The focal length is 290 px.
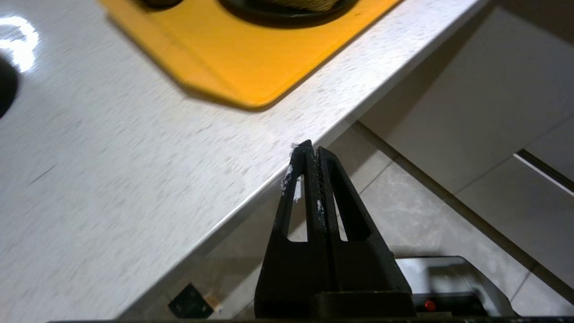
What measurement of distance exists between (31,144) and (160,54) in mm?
149

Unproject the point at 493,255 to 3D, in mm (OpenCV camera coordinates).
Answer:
(715, 320, 996)

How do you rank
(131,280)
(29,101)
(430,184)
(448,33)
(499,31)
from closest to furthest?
1. (131,280)
2. (29,101)
3. (448,33)
4. (499,31)
5. (430,184)

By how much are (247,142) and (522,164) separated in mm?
768

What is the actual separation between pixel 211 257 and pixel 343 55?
35.11 inches

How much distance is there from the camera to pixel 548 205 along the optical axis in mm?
736

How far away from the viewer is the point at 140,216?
9.64 inches

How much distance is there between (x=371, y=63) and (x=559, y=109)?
524 millimetres

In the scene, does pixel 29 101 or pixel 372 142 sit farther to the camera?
pixel 372 142

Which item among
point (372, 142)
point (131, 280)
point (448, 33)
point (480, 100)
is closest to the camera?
point (131, 280)

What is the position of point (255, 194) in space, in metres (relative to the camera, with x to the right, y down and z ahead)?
(-0.027, 0.026, 0.253)

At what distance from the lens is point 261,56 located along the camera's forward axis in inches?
12.43

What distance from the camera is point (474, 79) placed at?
0.671 meters

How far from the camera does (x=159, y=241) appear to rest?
0.773ft

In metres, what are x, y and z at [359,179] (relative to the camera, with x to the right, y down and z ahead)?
(0.285, 0.063, 1.139)

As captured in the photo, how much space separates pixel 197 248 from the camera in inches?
9.30

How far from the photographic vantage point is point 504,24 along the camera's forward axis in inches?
21.78

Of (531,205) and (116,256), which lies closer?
(116,256)

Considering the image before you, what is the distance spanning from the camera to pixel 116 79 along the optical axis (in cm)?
30.9

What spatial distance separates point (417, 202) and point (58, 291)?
109.6 centimetres

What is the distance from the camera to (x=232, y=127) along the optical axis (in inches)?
11.08

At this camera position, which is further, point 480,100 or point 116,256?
point 480,100

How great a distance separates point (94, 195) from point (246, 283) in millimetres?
821
